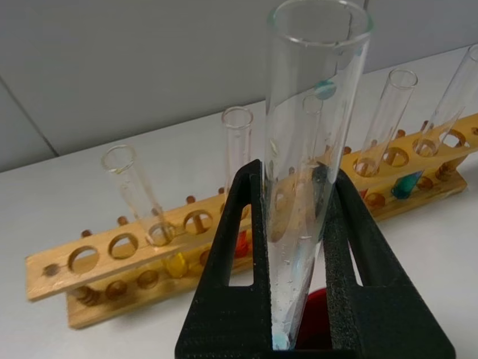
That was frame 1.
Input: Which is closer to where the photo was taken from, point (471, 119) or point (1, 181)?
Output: Point (471, 119)
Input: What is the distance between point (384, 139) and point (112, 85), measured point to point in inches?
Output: 11.8 inches
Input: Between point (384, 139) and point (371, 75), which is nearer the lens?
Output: Point (384, 139)
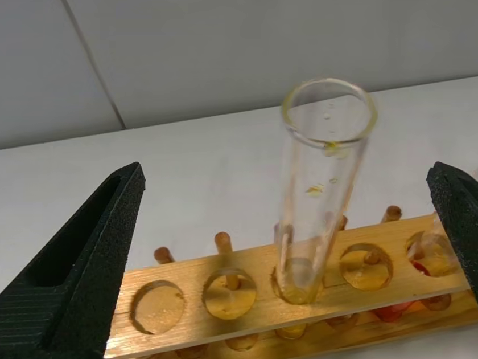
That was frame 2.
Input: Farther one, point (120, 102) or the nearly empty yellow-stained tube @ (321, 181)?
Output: Point (120, 102)
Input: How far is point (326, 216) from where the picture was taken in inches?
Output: 3.6 inches
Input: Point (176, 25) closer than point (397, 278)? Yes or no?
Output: No
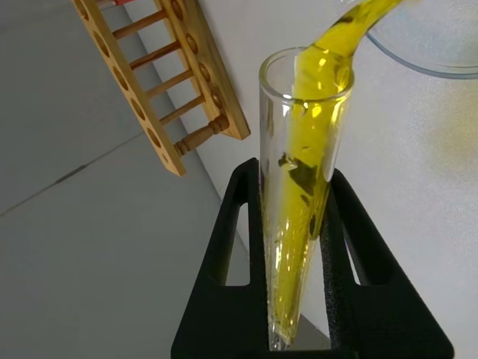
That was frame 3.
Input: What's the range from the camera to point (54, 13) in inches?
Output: 18.0 inches
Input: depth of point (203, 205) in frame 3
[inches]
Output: 25.6 inches
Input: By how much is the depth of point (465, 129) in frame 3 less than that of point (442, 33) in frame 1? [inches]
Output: 13.1 inches
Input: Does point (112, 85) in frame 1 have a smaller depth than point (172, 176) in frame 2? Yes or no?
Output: No
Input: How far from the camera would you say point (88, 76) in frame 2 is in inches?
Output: 12.2 inches
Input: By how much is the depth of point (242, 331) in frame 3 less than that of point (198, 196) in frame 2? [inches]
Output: 8.7 inches
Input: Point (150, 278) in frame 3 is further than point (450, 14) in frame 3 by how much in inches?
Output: 19.7 inches
